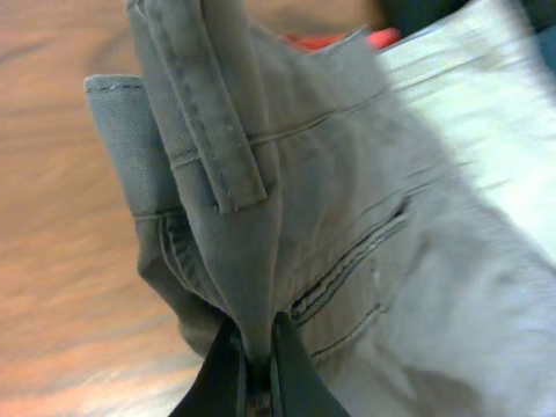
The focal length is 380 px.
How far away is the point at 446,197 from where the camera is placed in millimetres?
284

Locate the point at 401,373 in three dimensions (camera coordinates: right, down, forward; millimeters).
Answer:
(83, 112, 259)

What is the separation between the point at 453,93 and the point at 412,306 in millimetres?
161

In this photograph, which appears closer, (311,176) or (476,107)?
(311,176)

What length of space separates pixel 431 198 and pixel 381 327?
10.0 centimetres

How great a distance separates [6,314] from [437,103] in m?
0.344

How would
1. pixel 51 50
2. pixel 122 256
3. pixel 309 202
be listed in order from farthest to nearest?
pixel 51 50 → pixel 122 256 → pixel 309 202

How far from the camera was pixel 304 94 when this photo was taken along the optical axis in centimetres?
26.4

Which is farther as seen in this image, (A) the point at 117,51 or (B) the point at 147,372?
(A) the point at 117,51

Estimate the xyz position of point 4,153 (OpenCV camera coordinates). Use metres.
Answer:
(-0.203, -0.041, 0.265)

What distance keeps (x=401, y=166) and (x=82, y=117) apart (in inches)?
9.60

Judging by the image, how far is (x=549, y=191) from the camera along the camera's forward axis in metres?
0.280

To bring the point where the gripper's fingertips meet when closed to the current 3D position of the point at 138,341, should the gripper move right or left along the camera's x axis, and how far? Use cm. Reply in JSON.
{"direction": "left", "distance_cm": 9.1}

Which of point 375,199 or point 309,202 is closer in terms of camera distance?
point 309,202

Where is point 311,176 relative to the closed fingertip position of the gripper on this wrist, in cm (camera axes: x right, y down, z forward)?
(2.7, -5.5, 15.1)

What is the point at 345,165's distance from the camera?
264 mm

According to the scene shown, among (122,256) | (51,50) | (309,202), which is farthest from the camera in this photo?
(51,50)

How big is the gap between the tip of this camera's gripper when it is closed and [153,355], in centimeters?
19.0

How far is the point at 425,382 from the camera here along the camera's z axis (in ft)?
0.853

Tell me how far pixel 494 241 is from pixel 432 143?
84mm

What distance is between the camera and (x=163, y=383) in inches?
9.88

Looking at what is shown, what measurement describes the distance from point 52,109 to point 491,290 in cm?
35.0

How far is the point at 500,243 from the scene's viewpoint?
0.280m

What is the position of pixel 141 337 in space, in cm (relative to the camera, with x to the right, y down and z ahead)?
(-9.4, 9.0, 25.5)

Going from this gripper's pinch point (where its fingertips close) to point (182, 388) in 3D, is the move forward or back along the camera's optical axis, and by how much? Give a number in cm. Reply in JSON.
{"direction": "forward", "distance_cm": 15.8}

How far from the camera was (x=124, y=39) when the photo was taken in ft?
0.973

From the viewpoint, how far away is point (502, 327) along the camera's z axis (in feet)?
0.881
